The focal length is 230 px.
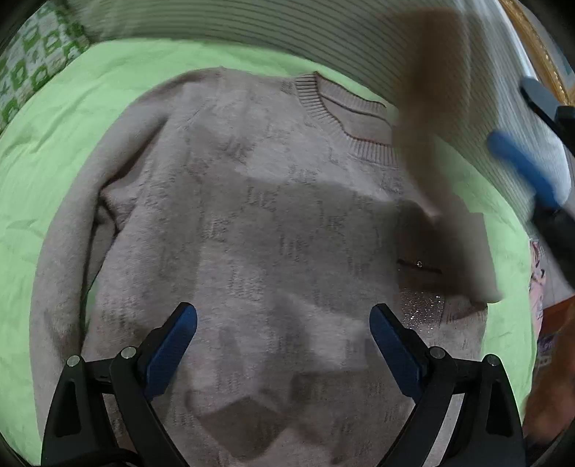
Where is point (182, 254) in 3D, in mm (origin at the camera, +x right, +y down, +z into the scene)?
(-71, 14, 142)

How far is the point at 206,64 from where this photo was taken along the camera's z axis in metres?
0.204

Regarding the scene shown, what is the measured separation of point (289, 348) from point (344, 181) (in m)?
0.162

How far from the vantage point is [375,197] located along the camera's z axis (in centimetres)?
22.5

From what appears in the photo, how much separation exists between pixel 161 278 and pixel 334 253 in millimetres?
136

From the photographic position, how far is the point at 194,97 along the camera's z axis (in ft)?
0.576

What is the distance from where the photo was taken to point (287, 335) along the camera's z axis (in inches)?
6.04

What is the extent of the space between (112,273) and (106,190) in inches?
2.87

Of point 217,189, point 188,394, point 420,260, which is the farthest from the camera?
point 420,260

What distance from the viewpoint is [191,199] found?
6.00 inches

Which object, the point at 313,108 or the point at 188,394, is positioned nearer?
the point at 188,394

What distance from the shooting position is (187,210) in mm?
149

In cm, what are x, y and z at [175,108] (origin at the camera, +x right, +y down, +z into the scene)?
(-10.2, -11.5, 16.6)

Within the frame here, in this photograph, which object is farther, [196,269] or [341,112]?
[341,112]

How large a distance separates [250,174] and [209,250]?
71 millimetres

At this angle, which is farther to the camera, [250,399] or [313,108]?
[313,108]

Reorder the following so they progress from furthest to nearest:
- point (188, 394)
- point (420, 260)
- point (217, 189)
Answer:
1. point (420, 260)
2. point (217, 189)
3. point (188, 394)

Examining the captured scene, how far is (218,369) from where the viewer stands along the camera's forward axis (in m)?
0.129

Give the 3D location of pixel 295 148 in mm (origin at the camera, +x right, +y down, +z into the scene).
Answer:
(8, -82, 207)

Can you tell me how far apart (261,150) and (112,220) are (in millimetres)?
140

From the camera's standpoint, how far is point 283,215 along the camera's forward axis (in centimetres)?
18.1

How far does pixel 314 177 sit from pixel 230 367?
0.573 feet

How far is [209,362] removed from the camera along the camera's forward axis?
12.8 centimetres
